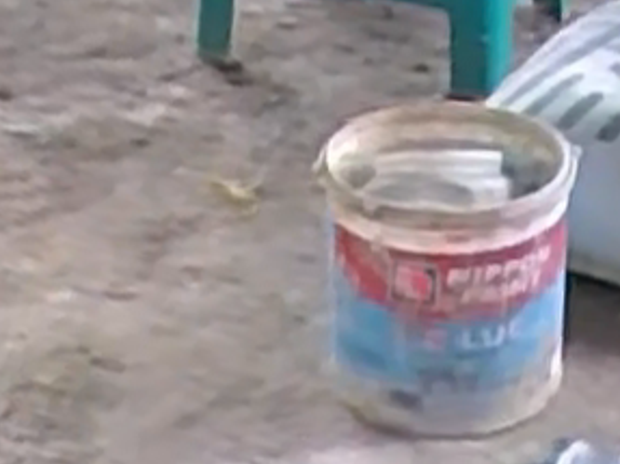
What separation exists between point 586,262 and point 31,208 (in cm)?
53.6

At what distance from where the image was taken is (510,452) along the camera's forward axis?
111.7 centimetres

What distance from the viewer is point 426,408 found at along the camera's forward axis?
1121mm

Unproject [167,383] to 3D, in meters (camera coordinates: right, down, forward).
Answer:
(-0.108, 0.116, 1.200)

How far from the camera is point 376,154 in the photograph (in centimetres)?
116.2

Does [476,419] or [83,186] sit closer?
[476,419]

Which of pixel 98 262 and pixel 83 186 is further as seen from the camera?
pixel 83 186

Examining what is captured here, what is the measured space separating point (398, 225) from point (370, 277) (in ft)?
0.185

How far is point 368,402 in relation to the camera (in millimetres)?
1155

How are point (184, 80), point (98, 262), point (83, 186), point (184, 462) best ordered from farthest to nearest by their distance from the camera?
point (184, 80) → point (83, 186) → point (98, 262) → point (184, 462)

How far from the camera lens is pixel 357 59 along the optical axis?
75.22 inches

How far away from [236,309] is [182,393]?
0.142 metres

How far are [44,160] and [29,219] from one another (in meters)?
0.098

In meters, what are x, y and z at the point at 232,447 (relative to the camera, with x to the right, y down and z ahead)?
(-0.056, 0.156, 1.127)

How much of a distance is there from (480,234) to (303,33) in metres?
0.886

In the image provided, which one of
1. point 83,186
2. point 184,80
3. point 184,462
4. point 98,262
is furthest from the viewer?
point 184,80

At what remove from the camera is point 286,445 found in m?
1.132

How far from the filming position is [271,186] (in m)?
1.492

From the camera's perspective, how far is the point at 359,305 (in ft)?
3.674

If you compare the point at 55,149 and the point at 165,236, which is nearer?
the point at 165,236

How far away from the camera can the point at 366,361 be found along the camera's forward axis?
1.150 m

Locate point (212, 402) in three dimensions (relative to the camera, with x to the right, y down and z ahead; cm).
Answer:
(-7.2, 12.7, 116.8)

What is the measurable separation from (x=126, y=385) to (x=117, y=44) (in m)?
0.773
